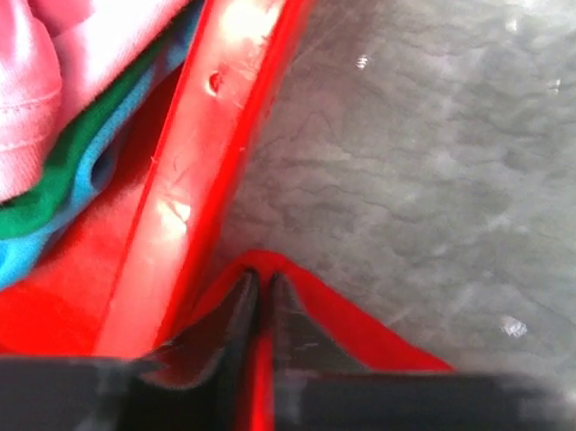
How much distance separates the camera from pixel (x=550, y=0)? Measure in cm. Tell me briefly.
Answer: 12.9 centimetres from the camera.
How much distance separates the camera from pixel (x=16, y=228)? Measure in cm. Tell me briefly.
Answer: 13.4 centimetres from the camera.
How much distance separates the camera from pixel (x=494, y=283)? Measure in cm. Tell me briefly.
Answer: 15.0 centimetres from the camera.
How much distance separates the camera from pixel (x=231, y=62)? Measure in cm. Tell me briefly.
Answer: 7.8 centimetres from the camera.
